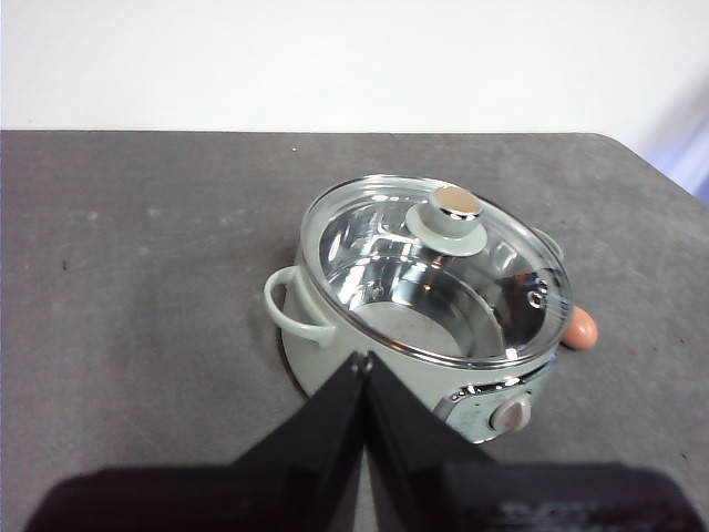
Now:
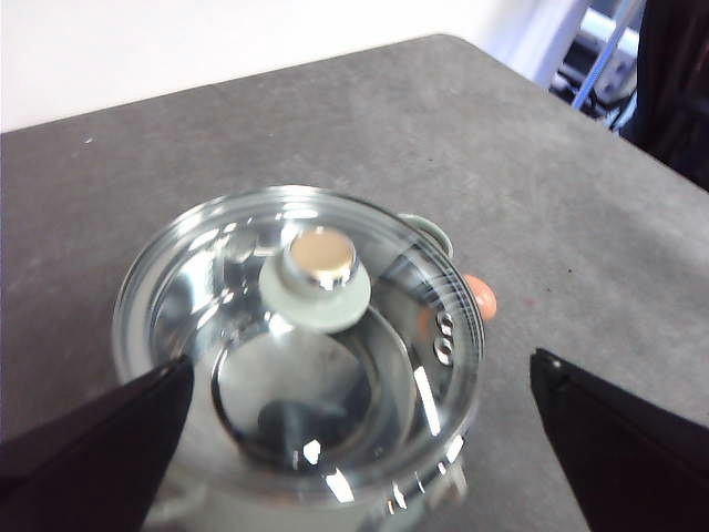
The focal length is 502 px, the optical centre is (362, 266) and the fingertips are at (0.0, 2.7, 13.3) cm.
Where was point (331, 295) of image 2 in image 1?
[456, 230]
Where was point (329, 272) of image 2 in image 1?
[459, 212]
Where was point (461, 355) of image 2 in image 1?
[550, 313]
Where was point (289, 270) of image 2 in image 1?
[430, 206]
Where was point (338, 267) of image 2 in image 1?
[466, 212]
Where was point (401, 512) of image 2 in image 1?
[472, 401]
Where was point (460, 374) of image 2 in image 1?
[546, 329]
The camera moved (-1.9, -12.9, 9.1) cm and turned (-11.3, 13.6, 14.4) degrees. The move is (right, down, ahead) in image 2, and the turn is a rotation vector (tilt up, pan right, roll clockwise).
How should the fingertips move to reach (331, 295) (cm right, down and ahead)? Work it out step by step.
Match in image 1: (456, 230)
Lens distortion: small
With the camera's turn undone = (456, 230) rotated by (11.3, -13.6, -14.4) degrees = (313, 122)
Parallax in y = 122 − 295 = -173 px
Pixels from centre = 122 − 266 = -144 px
Depth = (focal length × move down − pixels from centre × move ahead) / parallax = (502 × (-12.9) − (-144) × 9.1) / (-173) = (-6475.8 − (-1310.4)) / (-173) = -5165.4 / (-173) = 29.9 cm
Right of the camera = (x − centre x) × depth / focal length = (331 − 362) × 29.9 / 502 = -1.8 cm
Down from the camera = (y − centre y) × depth / focal length = (295 − 266) × 29.9 / 502 = 1.7 cm
From the fingertips = (right, down, depth) − fingertips = (-1.8, 1.7, 29.9) − (0.0, 2.7, 13.3) = (-1.8, -1.0, 16.6) cm
Would the fingertips close on that exact spot? no
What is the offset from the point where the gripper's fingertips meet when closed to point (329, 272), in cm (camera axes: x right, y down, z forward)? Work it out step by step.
Match in image 1: (459, 212)
Lens distortion: small
With the camera's turn undone = (459, 212) rotated by (11.3, -13.6, -14.4) degrees = (311, 102)
Parallax in y = 102 − 272 = -170 px
Pixels from centre = 102 − 266 = -164 px
Depth = (focal length × move down − pixels from centre × move ahead) / parallax = (502 × (-12.9) − (-164) × 9.1) / (-170) = (-6475.8 − (-1492.4)) / (-170) = -4983.4 / (-170) = 29.3 cm
Right of the camera = (x − centre x) × depth / focal length = (329 − 362) × 29.3 / 502 = -1.9 cm
Down from the camera = (y − centre y) × depth / focal length = (272 − 266) × 29.3 / 502 = 0.4 cm
From the fingertips = (right, down, depth) − fingertips = (-1.9, 0.4, 29.3) − (0.0, 2.7, 13.3) = (-1.9, -2.3, 16.0) cm
Would the fingertips close on that exact spot? no
